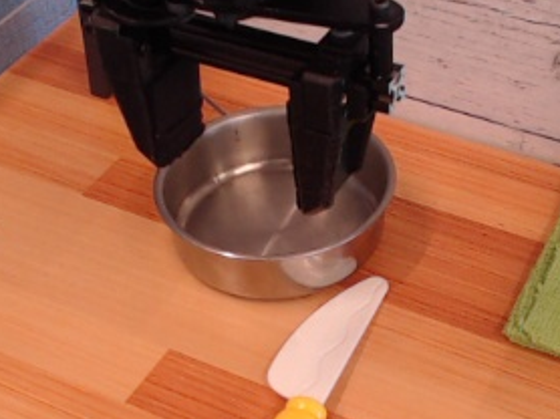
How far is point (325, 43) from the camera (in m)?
0.324
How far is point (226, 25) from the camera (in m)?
0.345
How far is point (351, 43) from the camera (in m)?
0.323
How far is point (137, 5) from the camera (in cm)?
34.7
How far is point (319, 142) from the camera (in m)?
0.334
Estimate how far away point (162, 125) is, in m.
0.371
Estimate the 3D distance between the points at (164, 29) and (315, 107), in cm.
5.5
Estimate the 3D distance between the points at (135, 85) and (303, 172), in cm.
5.6
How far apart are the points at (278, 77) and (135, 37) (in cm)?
4.3
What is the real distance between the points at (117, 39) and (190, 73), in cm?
3.5
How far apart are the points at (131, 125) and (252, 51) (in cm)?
5.3
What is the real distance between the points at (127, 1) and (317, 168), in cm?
7.2
